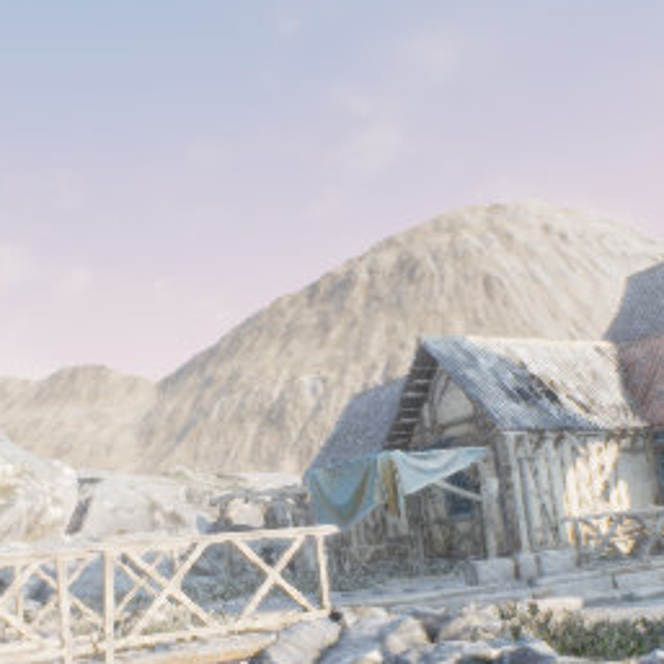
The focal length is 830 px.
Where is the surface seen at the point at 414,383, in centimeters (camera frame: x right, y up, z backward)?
(218, -168, -2362)

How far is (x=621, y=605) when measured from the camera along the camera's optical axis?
10.2m

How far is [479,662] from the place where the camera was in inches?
248

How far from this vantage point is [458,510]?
2231 cm

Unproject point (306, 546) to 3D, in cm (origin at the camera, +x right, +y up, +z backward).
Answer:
(-99, -770, -2823)

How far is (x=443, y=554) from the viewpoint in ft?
74.1

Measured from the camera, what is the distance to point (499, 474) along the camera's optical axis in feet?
69.4

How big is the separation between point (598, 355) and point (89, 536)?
56.8 ft

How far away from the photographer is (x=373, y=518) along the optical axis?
26002 millimetres

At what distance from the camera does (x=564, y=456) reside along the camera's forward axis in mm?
22018

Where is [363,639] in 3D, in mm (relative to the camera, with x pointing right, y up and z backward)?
(282, -3019, -7704)

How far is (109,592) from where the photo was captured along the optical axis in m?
7.72

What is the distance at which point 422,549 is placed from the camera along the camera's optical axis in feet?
74.9
